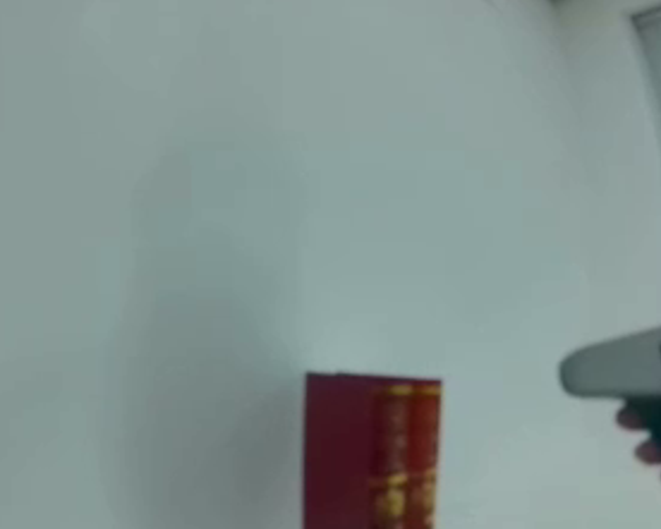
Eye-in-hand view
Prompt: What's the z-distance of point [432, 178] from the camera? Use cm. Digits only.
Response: 67.5

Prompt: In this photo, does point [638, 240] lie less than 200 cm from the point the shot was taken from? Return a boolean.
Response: True

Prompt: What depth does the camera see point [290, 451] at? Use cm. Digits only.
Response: 43.9

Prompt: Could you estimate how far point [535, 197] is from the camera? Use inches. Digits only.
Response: 34.1

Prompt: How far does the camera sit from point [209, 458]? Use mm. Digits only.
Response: 390

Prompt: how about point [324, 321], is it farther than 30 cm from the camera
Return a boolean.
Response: True

